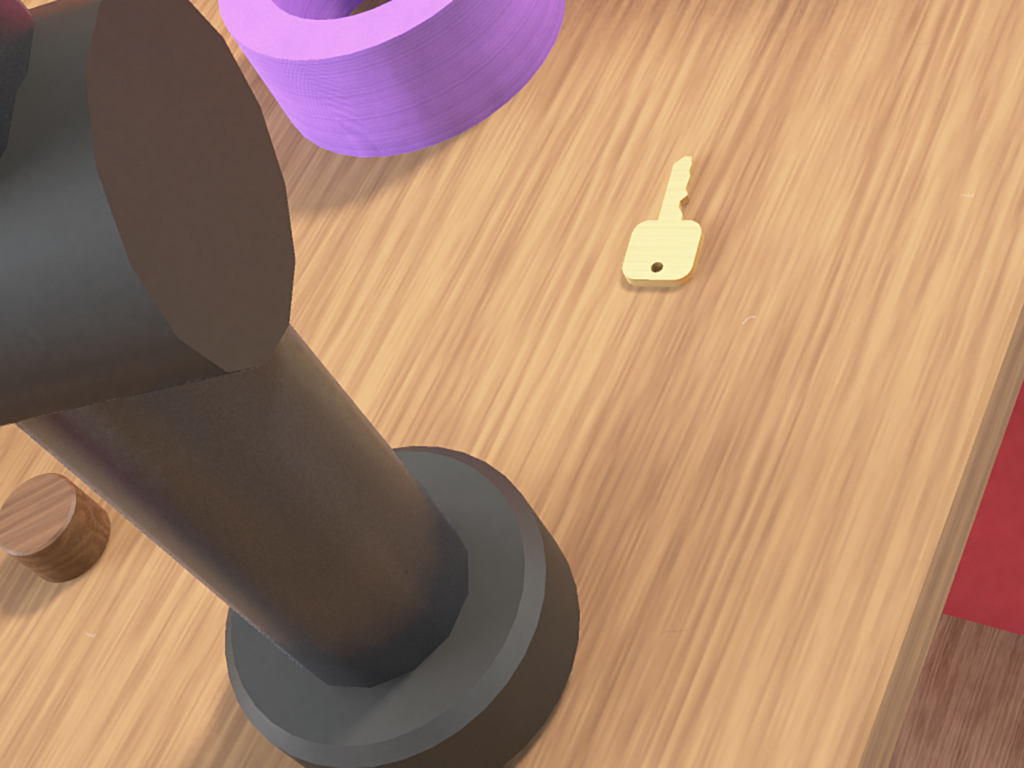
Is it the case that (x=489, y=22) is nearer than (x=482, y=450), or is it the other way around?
(x=482, y=450)

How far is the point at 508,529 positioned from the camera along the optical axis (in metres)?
0.38

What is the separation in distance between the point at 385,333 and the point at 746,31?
153mm

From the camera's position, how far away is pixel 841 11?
1.575ft

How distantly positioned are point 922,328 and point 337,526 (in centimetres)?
17.7

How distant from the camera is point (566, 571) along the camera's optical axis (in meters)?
0.39

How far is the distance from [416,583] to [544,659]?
0.04 meters

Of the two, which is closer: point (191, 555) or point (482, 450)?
point (191, 555)

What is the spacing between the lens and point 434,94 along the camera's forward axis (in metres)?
0.50

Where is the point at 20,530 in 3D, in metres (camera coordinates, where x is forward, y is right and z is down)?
(0.454, -0.148, 0.044)

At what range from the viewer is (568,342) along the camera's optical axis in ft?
1.47

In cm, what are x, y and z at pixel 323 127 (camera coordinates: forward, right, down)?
(51.6, -6.4, -8.8)

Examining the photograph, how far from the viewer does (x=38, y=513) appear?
456mm

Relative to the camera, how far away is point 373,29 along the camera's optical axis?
1.576 feet

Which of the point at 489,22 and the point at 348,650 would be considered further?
the point at 489,22

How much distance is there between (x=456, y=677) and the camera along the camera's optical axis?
359 mm

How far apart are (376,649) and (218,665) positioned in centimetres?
9.3

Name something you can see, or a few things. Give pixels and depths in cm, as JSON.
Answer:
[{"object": "cylinder", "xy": [53, 528], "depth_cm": 45.0}]
